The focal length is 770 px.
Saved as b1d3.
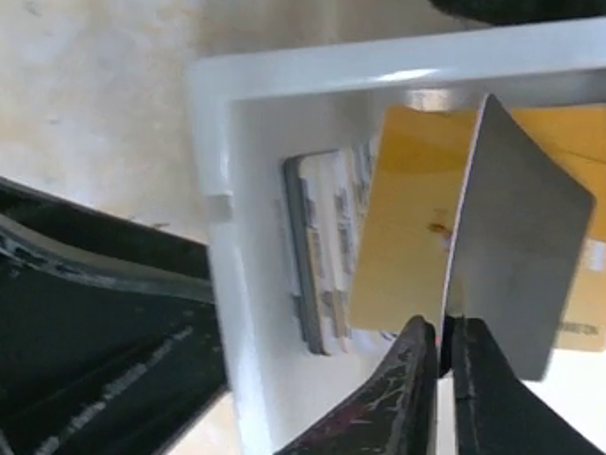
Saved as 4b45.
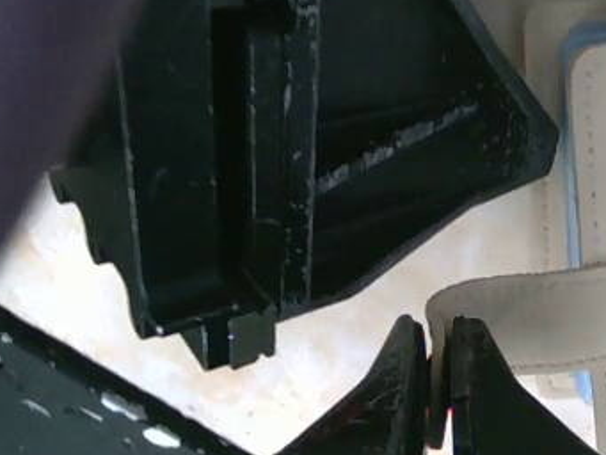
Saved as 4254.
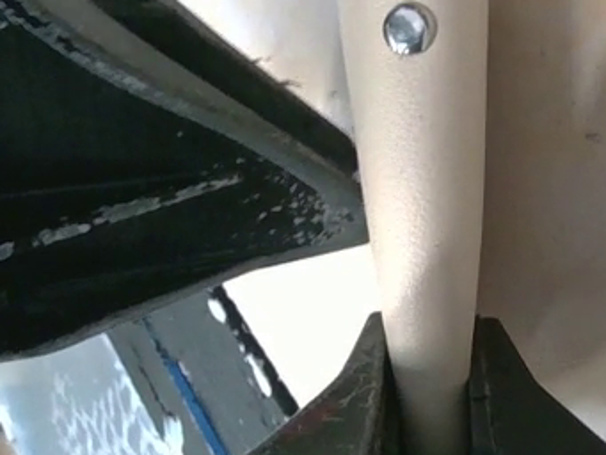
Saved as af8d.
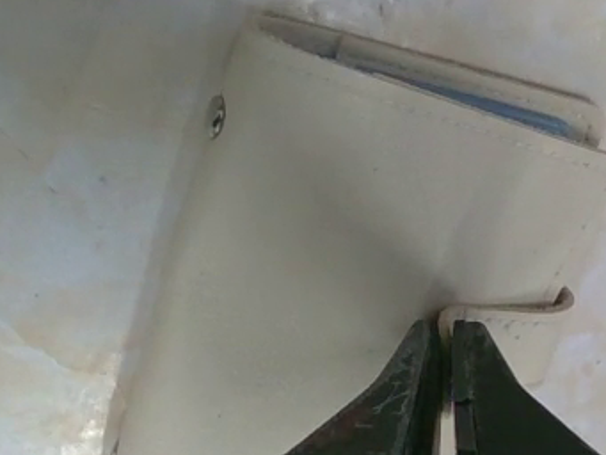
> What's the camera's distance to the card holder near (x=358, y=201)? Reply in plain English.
Close to 0.136 m.
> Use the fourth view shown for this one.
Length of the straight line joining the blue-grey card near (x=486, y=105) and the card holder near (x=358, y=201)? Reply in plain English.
Roughly 0.032 m in a straight line.
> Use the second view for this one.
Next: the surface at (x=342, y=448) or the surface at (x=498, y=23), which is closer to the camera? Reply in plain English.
The surface at (x=342, y=448) is nearer the lens.
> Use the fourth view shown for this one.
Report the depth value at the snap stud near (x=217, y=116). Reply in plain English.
The snap stud near (x=217, y=116) sits about 0.135 m away.
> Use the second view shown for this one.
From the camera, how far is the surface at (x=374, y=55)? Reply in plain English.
I'd estimate 0.127 m.
